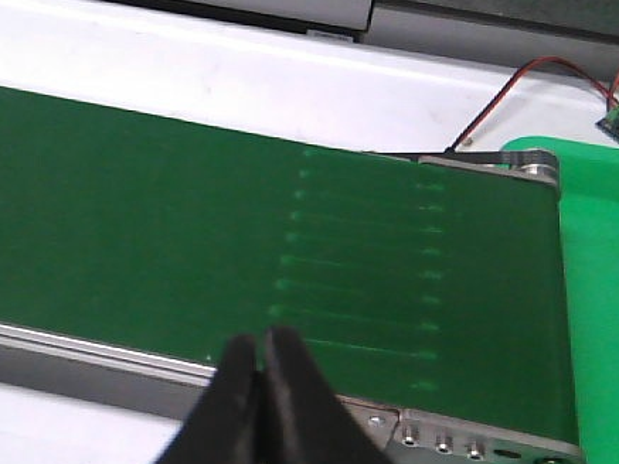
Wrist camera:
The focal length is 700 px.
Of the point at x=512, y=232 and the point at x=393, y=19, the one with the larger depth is the point at x=393, y=19.
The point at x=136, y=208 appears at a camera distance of 14 in.
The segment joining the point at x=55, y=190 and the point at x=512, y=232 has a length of 10 in.
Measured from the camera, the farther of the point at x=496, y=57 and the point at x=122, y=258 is the point at x=496, y=57.
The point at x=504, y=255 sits 15 in from the camera.
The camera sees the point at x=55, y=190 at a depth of 14 in.
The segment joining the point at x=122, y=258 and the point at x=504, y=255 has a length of 8 in.
